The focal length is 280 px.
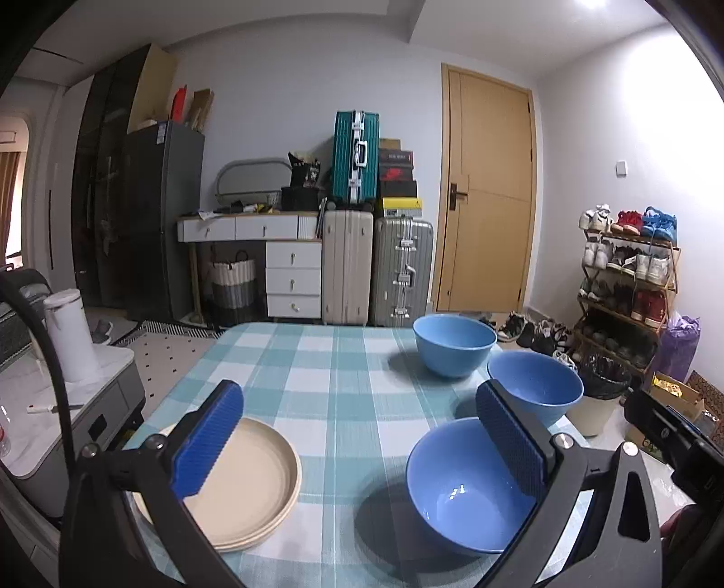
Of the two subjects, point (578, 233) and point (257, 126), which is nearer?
point (578, 233)

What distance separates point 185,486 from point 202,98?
2.600m

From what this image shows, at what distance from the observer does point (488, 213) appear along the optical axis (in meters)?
2.025

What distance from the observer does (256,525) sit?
18.4 centimetres

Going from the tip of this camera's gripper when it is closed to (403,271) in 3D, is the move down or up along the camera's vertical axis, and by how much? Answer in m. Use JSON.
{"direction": "up", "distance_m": 0.201}

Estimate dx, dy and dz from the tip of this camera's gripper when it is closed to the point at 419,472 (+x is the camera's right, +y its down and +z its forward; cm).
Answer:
(5.5, 12.5, 8.6)

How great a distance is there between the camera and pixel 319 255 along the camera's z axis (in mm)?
1601

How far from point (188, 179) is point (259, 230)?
2.709 ft

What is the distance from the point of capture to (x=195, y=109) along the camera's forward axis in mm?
1569

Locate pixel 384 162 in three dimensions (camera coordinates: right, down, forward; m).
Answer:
(0.157, -0.870, 1.612)

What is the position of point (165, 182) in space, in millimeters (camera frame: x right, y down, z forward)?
(-1265, -762, 1357)

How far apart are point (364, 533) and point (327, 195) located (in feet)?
5.526

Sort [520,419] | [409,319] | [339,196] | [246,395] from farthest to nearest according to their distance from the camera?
[409,319], [339,196], [246,395], [520,419]

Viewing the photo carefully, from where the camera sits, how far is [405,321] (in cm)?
171.8

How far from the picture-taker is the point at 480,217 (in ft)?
6.675

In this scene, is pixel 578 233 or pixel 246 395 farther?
pixel 578 233

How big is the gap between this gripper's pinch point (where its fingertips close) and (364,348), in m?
0.484

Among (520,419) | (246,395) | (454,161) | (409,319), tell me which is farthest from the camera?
(454,161)

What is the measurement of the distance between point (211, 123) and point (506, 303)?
9.826 feet

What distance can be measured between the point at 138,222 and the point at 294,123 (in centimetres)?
135.5

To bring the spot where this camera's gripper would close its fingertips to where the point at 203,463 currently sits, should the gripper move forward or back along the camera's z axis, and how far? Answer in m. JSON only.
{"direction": "back", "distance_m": 0.062}

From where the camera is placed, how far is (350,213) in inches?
60.12

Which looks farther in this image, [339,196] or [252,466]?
[339,196]

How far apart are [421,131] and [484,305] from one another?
60.98 inches

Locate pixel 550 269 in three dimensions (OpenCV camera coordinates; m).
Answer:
(1.611, -0.250, 1.941)

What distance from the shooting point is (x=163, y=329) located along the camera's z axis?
4.978 feet

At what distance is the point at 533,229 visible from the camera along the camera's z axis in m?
2.051
